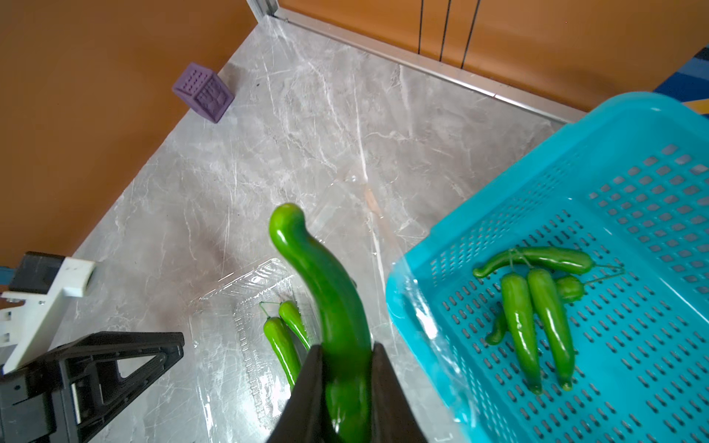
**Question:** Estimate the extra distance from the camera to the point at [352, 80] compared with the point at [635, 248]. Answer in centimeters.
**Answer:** 14.5

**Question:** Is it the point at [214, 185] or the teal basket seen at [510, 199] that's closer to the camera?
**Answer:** teal basket seen at [510, 199]

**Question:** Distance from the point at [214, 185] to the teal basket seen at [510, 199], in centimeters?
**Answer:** 39.1

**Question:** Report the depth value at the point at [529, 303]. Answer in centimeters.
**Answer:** 22.6

